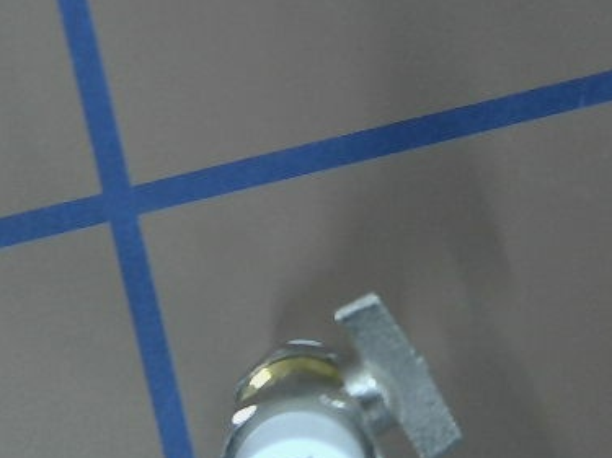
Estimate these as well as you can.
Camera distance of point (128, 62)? 254 millimetres.
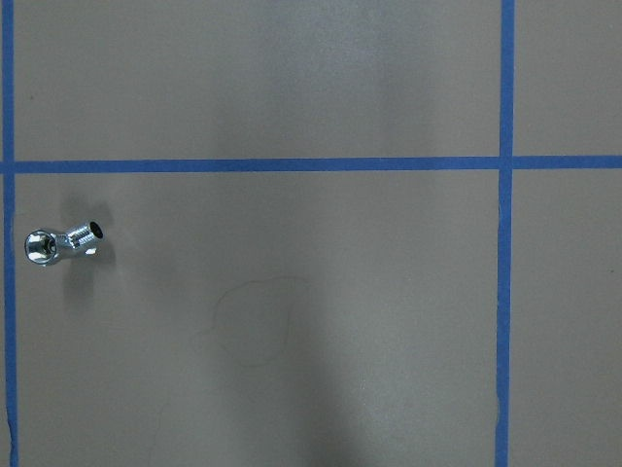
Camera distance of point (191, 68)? 362 millimetres.
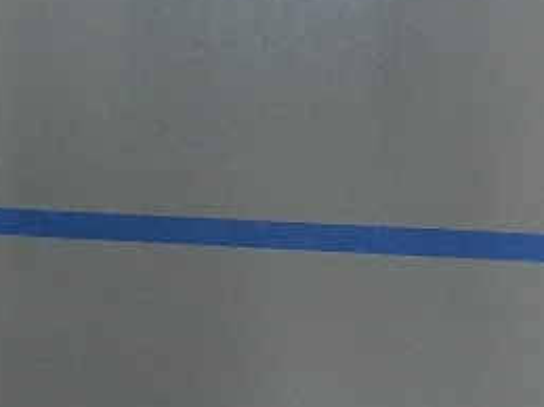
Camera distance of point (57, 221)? 360 millimetres.
